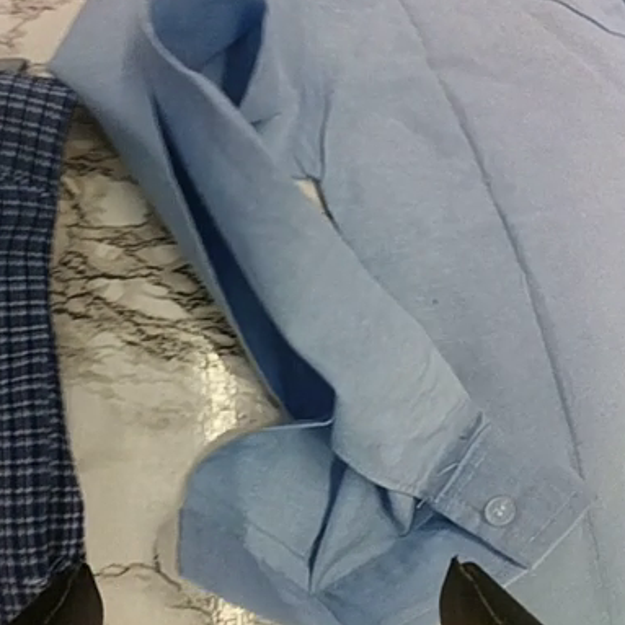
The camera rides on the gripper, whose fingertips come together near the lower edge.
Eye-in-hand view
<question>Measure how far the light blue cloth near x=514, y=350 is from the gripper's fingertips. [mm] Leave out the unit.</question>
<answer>207</answer>
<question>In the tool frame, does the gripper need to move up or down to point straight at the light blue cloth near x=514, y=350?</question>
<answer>down</answer>
